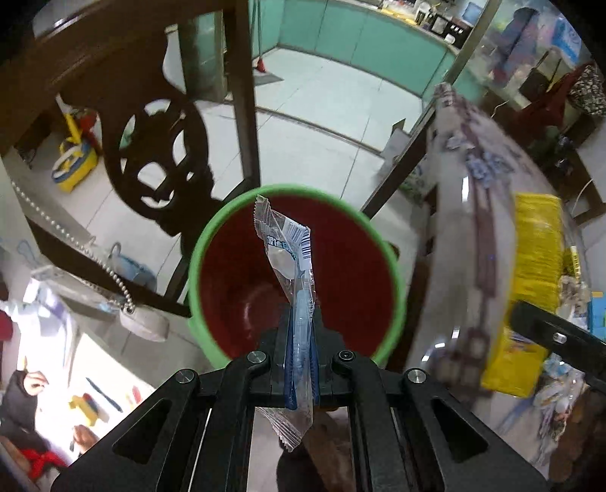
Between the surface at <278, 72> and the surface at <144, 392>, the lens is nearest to the surface at <144, 392>.
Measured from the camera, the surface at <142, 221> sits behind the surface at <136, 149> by 730 mm.
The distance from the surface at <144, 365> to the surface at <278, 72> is 2228 mm.
